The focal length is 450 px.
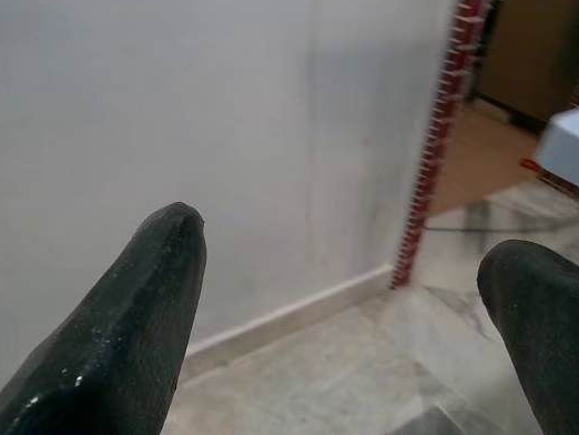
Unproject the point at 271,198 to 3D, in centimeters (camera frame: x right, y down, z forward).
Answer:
(-3.3, -3.6, 83.9)

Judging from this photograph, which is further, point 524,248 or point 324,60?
point 324,60

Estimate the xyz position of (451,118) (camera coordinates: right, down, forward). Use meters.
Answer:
(0.340, -0.207, 0.928)

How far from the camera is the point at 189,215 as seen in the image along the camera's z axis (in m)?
0.091

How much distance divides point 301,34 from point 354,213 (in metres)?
0.399

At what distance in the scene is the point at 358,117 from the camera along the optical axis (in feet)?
2.776

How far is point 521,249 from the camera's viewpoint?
9.1 centimetres

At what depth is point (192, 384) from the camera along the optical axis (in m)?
0.952

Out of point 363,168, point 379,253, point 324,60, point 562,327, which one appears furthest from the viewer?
point 379,253

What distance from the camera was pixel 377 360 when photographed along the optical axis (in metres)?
1.007

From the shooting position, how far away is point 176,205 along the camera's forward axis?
0.322 feet

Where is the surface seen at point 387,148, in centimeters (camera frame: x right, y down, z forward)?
(20.2, -14.2, 91.7)

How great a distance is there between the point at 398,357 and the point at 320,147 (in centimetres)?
52.4

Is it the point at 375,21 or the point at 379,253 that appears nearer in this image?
the point at 375,21

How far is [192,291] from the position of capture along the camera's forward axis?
0.088m

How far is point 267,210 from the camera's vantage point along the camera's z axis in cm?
84.7

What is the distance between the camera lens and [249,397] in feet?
3.049

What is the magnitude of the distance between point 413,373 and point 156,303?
1.017 m

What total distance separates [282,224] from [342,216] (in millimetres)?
149

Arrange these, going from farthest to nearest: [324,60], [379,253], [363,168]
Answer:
[379,253]
[363,168]
[324,60]

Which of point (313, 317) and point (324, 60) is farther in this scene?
point (313, 317)

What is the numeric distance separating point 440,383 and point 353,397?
0.202 metres

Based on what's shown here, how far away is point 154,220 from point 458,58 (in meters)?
0.898
